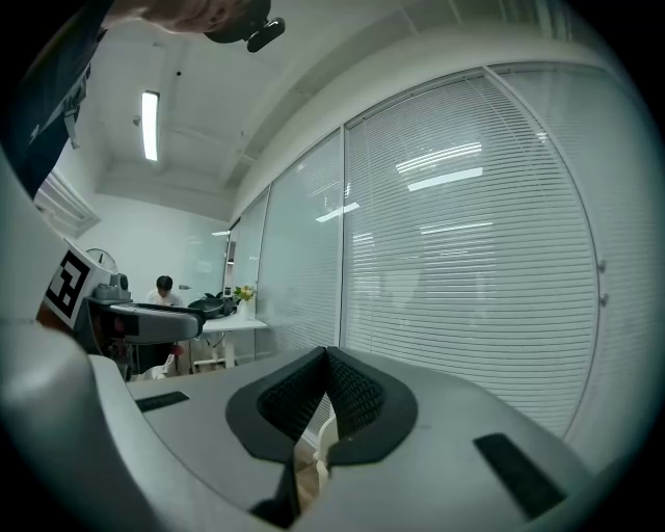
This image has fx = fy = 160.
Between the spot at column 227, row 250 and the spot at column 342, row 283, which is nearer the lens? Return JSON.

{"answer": "spot at column 342, row 283"}

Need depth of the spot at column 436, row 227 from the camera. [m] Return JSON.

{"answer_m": 0.490}

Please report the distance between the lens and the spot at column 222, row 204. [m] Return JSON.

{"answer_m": 1.992}

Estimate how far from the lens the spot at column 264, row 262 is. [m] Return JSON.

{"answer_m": 1.271}

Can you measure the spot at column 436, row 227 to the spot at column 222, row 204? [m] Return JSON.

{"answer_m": 2.632}

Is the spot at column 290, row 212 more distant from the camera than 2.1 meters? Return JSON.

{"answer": false}

